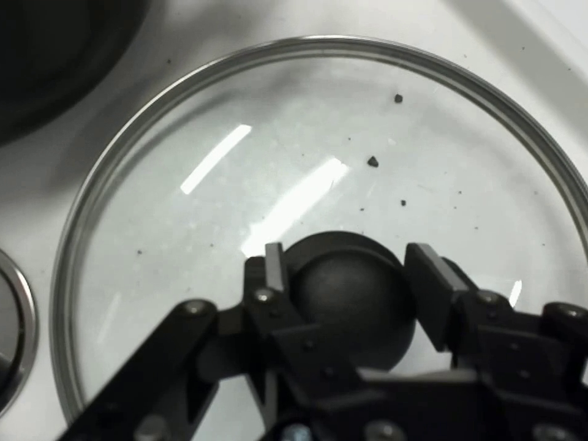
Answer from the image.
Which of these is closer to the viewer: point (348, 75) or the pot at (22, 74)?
the pot at (22, 74)
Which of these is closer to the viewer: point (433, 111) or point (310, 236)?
point (310, 236)
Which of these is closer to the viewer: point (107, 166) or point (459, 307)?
point (459, 307)
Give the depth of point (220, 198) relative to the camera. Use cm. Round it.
roughly 23 cm
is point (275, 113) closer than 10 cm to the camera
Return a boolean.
false
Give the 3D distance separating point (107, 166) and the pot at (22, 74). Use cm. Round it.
roughly 6 cm
